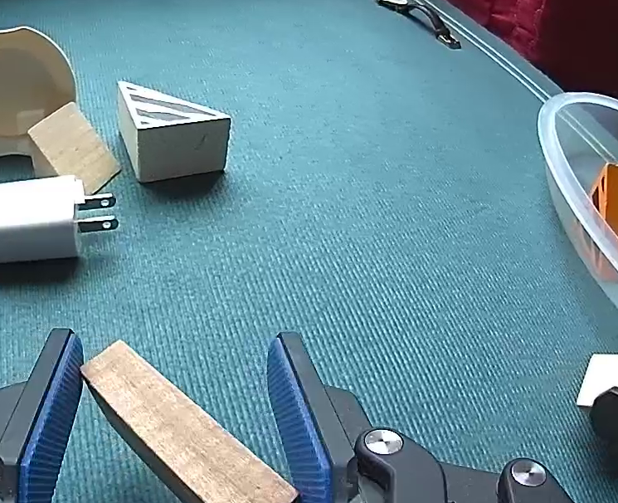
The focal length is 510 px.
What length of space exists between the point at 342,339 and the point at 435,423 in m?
0.047

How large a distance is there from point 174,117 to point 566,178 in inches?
7.57

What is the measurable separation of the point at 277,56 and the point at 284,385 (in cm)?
26.7

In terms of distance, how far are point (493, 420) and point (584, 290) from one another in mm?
101

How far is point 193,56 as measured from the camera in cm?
30.5

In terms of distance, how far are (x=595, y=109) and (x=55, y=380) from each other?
0.378 meters

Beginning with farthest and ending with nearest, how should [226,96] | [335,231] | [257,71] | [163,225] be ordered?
[257,71], [226,96], [335,231], [163,225]

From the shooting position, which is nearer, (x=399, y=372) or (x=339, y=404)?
(x=339, y=404)

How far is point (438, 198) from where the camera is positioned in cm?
25.6

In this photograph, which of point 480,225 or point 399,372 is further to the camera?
point 480,225

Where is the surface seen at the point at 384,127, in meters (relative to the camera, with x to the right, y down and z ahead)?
(0.046, -0.070, 0.290)

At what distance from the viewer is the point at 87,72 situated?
0.270 metres

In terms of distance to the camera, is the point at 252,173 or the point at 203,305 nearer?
the point at 203,305

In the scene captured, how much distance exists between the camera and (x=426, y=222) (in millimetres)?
242

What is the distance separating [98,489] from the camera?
0.427ft

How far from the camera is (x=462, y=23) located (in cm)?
45.0

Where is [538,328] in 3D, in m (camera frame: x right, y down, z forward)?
(0.105, 0.035, 0.213)

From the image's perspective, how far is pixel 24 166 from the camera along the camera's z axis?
208 millimetres

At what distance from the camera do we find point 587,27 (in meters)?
0.435

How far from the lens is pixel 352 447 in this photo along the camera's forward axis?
0.086 metres

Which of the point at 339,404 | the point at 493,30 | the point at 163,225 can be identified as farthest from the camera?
the point at 493,30

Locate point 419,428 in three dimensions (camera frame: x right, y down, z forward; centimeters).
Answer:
(4.1, 6.1, 17.0)
